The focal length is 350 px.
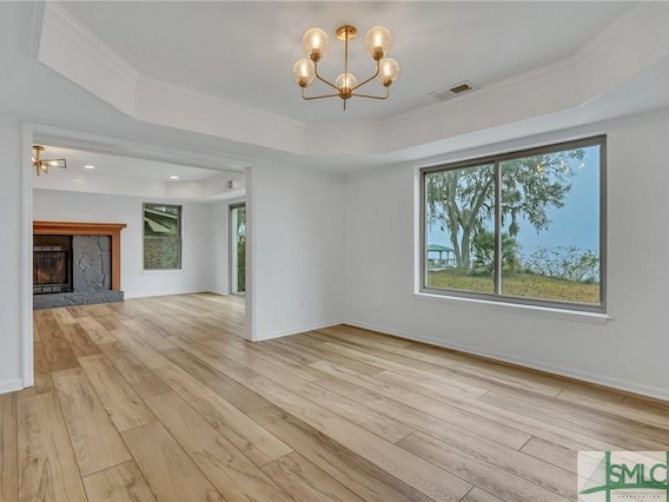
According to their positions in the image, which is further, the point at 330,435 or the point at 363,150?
the point at 363,150

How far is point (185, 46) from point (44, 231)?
21.0 feet

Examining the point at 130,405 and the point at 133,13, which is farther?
the point at 130,405

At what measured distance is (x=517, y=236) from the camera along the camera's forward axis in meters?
3.95

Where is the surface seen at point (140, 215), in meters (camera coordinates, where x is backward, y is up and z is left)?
(-8.02, 0.84, 4.56)

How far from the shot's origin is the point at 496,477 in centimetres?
193

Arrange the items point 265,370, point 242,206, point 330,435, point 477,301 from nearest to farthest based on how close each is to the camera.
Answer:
1. point 330,435
2. point 265,370
3. point 477,301
4. point 242,206

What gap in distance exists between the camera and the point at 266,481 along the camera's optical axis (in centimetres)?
185

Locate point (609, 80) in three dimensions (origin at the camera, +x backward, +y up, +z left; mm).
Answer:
(-2544, 1204, -1940)

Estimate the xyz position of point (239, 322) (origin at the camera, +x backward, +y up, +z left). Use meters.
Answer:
(-5.64, -1.16, 1.56)

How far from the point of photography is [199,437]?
88.4 inches

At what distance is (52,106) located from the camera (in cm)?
271

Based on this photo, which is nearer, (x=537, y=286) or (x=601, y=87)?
(x=601, y=87)

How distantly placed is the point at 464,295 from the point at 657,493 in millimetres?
2588

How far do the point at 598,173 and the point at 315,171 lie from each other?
3.38m

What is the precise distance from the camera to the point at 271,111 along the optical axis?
3816 millimetres

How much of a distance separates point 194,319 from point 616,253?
5585 mm

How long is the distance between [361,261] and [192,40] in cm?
367

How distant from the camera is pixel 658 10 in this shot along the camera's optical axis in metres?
2.12

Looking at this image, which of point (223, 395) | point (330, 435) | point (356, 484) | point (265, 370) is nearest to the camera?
point (356, 484)

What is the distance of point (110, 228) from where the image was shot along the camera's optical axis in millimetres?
7501

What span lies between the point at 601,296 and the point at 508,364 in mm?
1089

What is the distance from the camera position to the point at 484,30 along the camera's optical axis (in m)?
2.44
